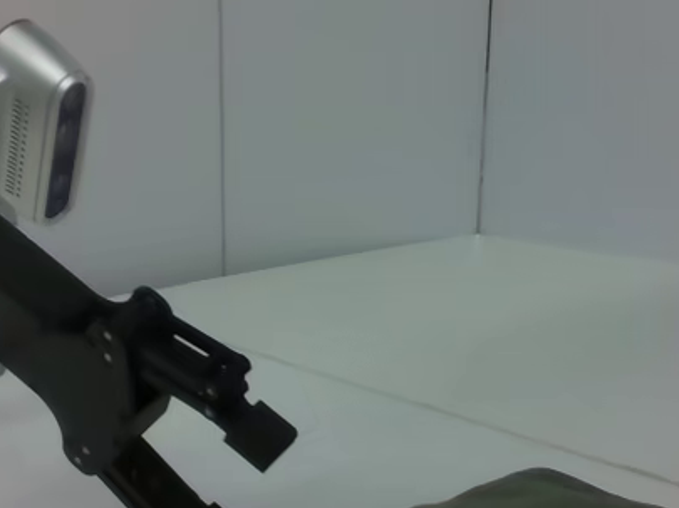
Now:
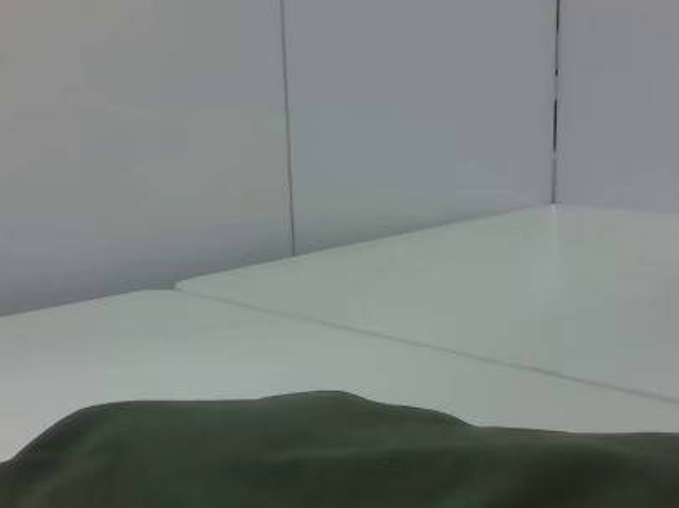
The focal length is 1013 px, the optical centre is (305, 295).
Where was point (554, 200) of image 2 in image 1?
[478, 230]
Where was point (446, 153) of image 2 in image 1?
[377, 180]
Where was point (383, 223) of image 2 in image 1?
[312, 244]
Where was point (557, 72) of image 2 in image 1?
[488, 108]
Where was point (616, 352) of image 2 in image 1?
[500, 390]
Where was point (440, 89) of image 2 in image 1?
[373, 119]
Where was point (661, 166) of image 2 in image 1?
[578, 205]
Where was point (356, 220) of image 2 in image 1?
[286, 240]
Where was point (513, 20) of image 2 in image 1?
[448, 57]
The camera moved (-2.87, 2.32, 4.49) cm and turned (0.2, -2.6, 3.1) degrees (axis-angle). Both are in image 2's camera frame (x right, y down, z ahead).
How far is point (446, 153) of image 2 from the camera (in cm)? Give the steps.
Same point in image 1: (377, 180)
Lens distortion: small
Without the rotation = (377, 180) rotated by (-0.2, 2.6, -3.1) degrees = (417, 178)
Parallax in x = 417 - 446 = -29 px
Pixels from centre = 417 - 305 = 112 px
Depth = (focal length * move right - pixels from centre * move ahead) / parallax = (1013 * (-2.87) - 112 * 4.49) / (-29) = (-2907.31 - 502.88) / (-29) = -3410.19 / (-29) = 117.6 cm
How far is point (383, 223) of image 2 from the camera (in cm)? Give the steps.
Same point in image 1: (312, 244)
Lens distortion: small
Without the rotation = (312, 244) rotated by (-0.2, 2.6, -3.1) degrees = (355, 246)
Parallax in x = 355 - 383 = -28 px
Pixels from centre = 355 - 305 = 50 px
Depth = (focal length * move right - pixels from centre * move ahead) / parallax = (1013 * (-2.87) - 50 * 4.49) / (-28) = (-2907.31 - 224.5) / (-28) = -3131.81 / (-28) = 111.9 cm
